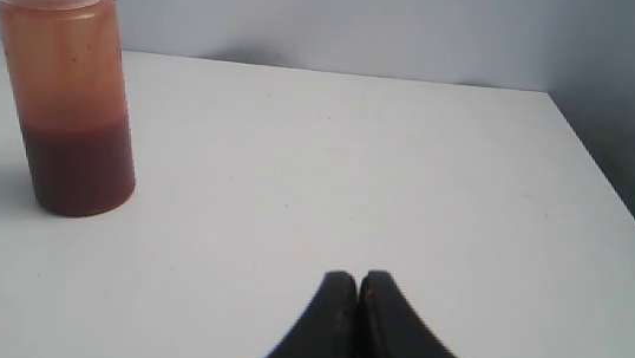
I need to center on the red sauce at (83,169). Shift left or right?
Left
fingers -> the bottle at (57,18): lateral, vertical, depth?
Left by 18 cm, then up by 4 cm, then forward by 27 cm
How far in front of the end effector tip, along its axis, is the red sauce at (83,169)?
29 cm
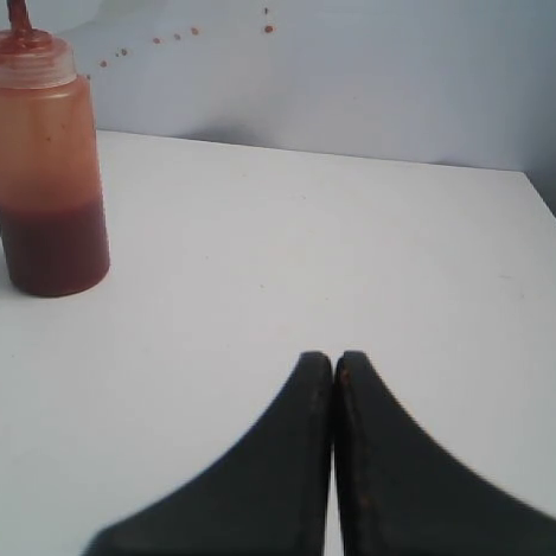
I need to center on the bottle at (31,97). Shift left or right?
Left
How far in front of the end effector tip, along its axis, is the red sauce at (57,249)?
29 cm
